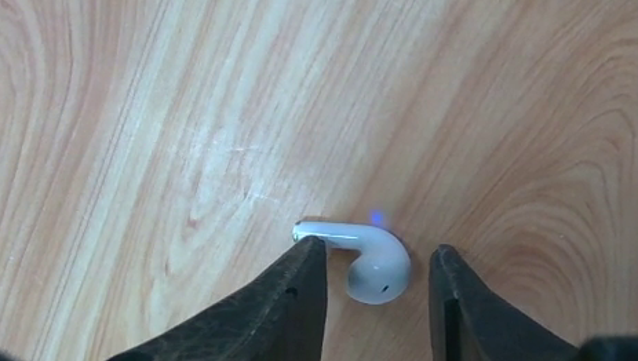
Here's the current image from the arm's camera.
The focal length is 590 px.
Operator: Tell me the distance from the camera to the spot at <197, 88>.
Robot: 15.7 cm.
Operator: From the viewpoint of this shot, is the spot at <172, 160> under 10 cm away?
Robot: No.
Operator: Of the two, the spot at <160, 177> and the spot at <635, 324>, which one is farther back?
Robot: The spot at <160, 177>.
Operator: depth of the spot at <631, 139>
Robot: 13.3 cm.
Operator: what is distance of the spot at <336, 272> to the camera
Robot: 15.7 cm.
